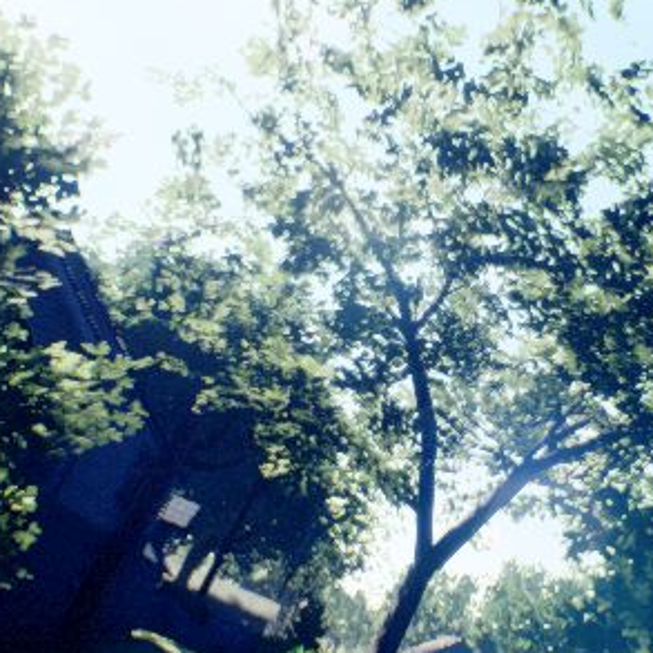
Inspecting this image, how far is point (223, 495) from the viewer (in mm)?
71530

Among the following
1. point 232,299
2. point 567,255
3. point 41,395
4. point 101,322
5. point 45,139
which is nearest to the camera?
point 45,139

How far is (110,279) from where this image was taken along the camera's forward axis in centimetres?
6505

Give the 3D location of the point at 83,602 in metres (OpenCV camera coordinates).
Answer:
(-7.74, 9.15, 24.89)

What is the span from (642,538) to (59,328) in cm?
1493

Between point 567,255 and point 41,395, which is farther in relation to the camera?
point 567,255

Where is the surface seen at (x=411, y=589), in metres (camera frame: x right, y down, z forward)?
(1.64, 4.87, 12.99)

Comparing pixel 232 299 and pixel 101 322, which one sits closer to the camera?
pixel 232 299

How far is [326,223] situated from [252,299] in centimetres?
5102

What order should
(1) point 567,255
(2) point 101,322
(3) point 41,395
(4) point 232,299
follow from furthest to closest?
(2) point 101,322, (4) point 232,299, (1) point 567,255, (3) point 41,395

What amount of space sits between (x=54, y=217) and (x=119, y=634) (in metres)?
33.5

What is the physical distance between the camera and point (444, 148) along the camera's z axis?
428 inches

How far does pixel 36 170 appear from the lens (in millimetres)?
6483

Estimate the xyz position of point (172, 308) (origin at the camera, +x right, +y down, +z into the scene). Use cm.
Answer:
(-1330, -153, 6794)

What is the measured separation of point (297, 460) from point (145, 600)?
2862cm

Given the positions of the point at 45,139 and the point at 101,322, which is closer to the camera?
the point at 45,139

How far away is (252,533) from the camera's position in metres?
81.0

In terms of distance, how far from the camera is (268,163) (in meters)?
13.6

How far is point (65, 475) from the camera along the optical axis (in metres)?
18.0

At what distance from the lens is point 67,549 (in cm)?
2119

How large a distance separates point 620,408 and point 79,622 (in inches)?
773

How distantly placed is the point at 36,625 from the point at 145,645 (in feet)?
51.7

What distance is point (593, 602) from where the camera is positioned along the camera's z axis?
209 inches
